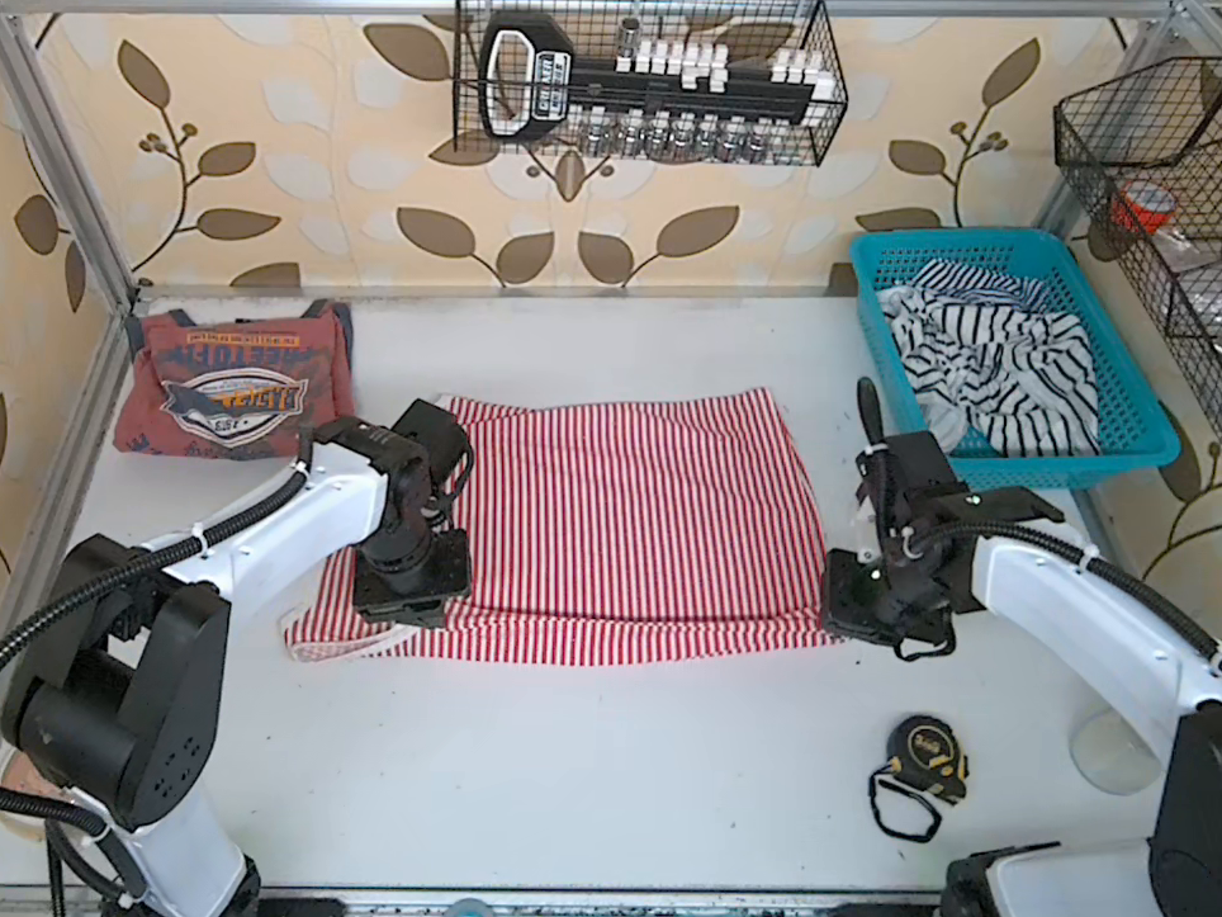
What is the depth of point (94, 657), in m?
0.508
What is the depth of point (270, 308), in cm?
122.1
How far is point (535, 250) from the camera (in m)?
1.209
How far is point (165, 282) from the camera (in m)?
1.266
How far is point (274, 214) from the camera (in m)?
1.181
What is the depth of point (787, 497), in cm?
103.0
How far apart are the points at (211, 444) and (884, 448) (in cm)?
70.2
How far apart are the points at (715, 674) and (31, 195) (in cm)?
91.4
